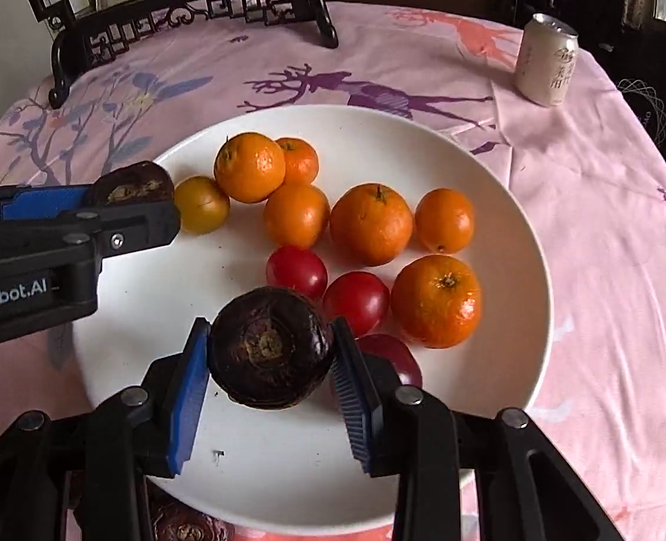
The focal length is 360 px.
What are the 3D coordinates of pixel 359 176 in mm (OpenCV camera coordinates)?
(18, -62, 240)

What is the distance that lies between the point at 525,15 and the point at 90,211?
111.7 centimetres

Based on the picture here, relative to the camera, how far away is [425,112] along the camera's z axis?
0.290 m

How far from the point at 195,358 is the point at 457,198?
158 millimetres

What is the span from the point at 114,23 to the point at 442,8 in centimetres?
89.4

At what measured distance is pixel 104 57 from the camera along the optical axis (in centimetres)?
37.4

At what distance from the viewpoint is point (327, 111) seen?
242 mm

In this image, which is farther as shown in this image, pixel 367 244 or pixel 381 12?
pixel 381 12

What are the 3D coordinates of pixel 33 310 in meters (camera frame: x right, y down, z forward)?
(-0.063, 0.010, 0.058)

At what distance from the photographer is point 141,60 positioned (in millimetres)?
376

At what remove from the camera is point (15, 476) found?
0.040m

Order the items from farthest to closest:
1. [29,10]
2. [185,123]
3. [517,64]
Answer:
[29,10] → [517,64] → [185,123]

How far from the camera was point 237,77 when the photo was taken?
1.085ft

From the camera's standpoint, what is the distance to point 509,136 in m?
0.276

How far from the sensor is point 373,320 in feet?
0.544

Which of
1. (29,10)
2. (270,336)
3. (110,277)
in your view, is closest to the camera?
(270,336)

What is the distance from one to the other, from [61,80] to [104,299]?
398mm

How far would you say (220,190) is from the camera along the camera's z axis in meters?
0.199

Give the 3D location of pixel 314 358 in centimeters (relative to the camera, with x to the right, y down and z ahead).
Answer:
(-0.5, 2.5, 10.2)

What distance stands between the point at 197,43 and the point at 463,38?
36.7cm

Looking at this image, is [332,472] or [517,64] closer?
[332,472]

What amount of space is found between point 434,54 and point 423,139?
22.2cm
